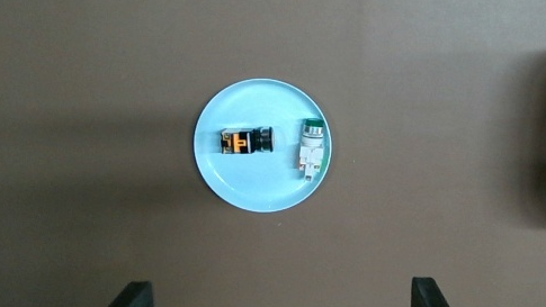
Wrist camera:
Input: Relative to the orange switch located at column 245, row 142, is the gripper positioned on the left or the right in this image?
Output: right
Input: Moving the gripper 900 mm ahead, are its fingertips carried past the orange switch located at column 245, row 142?
Output: Yes
Input: Is the small white-and-green component located at column 310, row 151 offset from the gripper's forward axis by at most 23 mm?
Output: Yes
